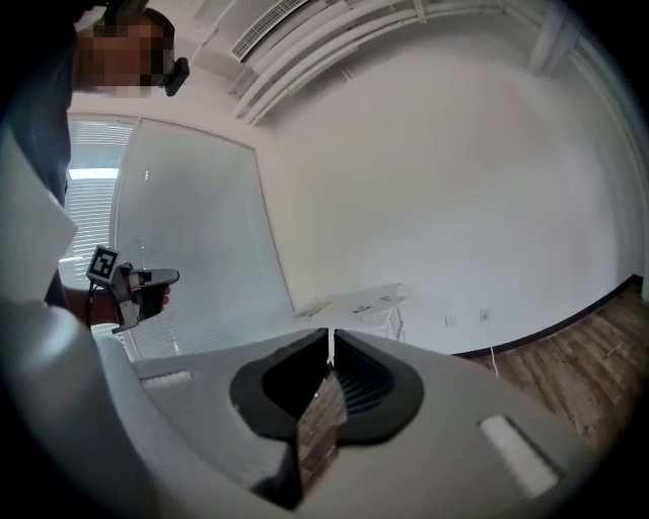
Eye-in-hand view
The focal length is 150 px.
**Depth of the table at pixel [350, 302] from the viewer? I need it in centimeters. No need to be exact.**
94 cm

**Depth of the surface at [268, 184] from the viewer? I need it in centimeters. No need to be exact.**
134 cm

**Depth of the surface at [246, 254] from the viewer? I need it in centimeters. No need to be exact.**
104 cm

